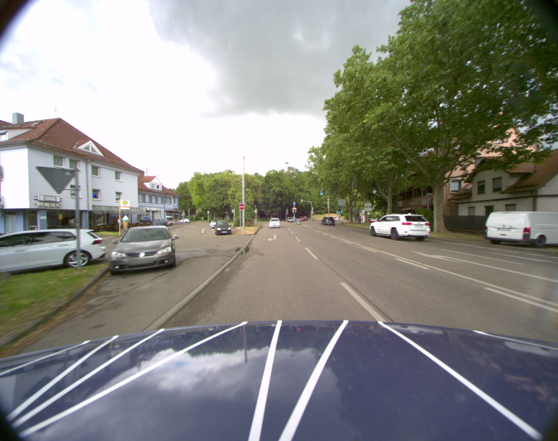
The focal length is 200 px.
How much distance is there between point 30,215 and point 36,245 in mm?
21962

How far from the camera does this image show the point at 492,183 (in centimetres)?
1905

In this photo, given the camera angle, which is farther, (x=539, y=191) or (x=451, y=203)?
(x=451, y=203)

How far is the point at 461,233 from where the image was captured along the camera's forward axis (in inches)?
773

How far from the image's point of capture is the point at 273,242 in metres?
14.3

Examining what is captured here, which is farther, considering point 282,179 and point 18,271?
point 282,179

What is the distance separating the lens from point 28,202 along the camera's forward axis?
18015 mm

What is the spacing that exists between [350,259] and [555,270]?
228 inches

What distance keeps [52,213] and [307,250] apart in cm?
3169

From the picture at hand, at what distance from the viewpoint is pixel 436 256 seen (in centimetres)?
787

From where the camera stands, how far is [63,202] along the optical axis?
2031 centimetres

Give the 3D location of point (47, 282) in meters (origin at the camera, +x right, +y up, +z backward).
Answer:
(-6.07, -1.56, -5.11)

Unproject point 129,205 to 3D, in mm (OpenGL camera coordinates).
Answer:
(-14923, 1648, -19397)

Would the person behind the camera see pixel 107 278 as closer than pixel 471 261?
Yes

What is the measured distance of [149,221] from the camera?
4013cm

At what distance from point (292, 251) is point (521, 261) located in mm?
8646

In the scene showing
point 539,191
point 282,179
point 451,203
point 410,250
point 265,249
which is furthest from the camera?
point 282,179

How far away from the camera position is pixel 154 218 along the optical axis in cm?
4218

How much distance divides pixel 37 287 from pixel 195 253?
19.4 ft

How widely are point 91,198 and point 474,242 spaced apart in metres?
36.4

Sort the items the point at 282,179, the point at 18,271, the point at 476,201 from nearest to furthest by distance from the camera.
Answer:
the point at 18,271
the point at 476,201
the point at 282,179

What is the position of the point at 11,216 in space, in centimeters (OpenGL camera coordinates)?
(-2735, 68, -1993)

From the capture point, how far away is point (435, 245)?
11298 millimetres
